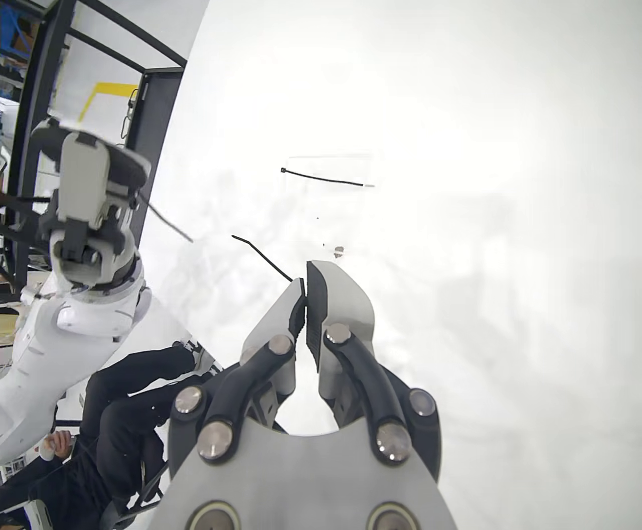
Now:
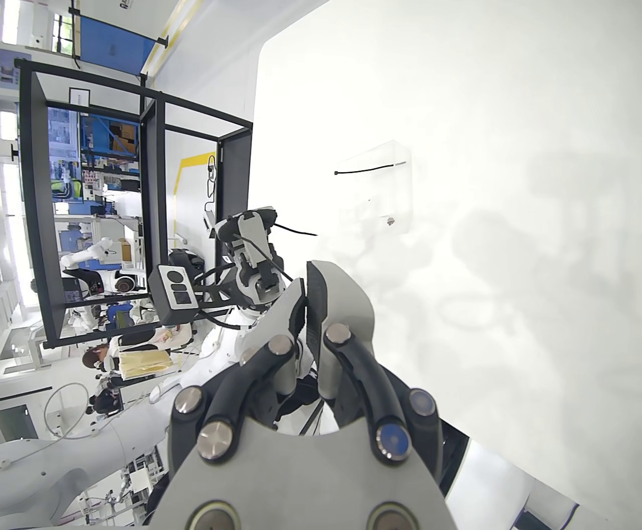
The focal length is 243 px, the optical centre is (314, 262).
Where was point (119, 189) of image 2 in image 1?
[9, 98]
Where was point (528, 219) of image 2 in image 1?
[494, 301]
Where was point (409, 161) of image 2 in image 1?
[375, 185]
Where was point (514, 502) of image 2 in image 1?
out of view
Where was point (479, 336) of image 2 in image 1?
hidden
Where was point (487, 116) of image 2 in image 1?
[483, 166]
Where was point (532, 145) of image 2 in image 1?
[523, 219]
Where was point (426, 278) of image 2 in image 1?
hidden
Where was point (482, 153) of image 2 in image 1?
[465, 208]
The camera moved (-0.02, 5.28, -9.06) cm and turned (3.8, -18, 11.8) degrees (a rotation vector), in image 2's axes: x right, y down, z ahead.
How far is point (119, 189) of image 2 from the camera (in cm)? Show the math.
Match in image 1: (9, 98)
Lens distortion: too large to triangulate
Depth by eye ≈ 348.2 cm
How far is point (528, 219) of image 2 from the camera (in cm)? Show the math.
Match in image 1: (494, 301)
Lens distortion: too large to triangulate
Depth by eye ≈ 23.8 cm
